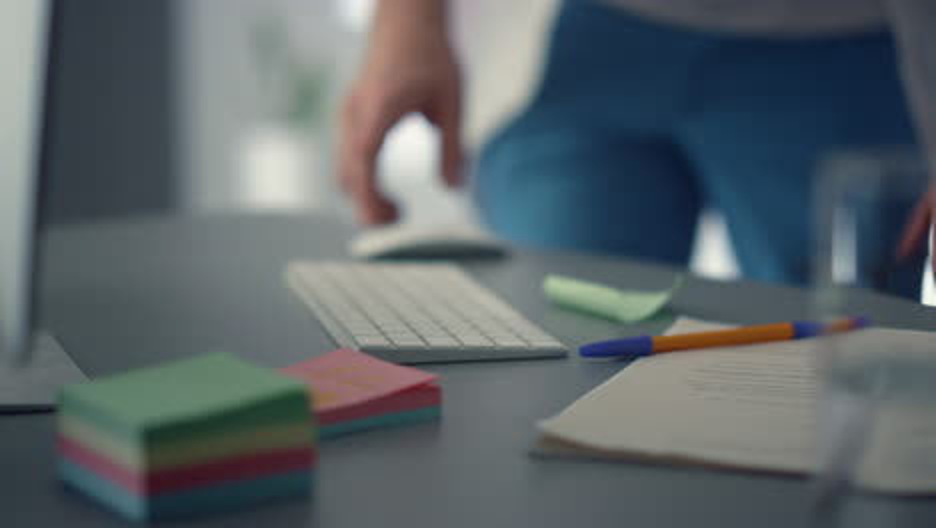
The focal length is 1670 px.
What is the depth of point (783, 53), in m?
1.426
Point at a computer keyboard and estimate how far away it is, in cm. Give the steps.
Pixel: (417, 313)
Opposite edges: (289, 283), (565, 347)
Size in pixels = sqrt((565 - 289)^2 + (347 - 283)^2) = 283 px
Actual size ≈ 15.8 cm
Depth = focal length * actual size / size in pixels = 1670 * 15.8 / 283 = 93.2 cm
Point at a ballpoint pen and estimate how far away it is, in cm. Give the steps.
Pixel: (717, 339)
Opposite edges: (579, 353), (867, 323)
Size in pixels = sqrt((867 - 579)^2 + (353 - 323)^2) = 290 px
Actual size ≈ 14.3 cm
Depth = focal length * actual size / size in pixels = 1670 * 14.3 / 290 = 82.3 cm
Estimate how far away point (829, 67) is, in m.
1.434
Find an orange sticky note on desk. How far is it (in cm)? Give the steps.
Pixel: (367, 393)
Opposite edges: (283, 371), (441, 401)
Size in pixels = sqrt((441 - 283)^2 + (401 - 371)^2) = 161 px
Actual size ≈ 6.9 cm
Depth = focal length * actual size / size in pixels = 1670 * 6.9 / 161 = 71.6 cm
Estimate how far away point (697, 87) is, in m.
1.439
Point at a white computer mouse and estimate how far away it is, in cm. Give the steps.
Pixel: (427, 243)
Opposite edges: (351, 243), (503, 243)
Size in pixels = 503 - 351 = 152 px
Actual size ≈ 11.1 cm
Depth = focal length * actual size / size in pixels = 1670 * 11.1 / 152 = 122.0 cm
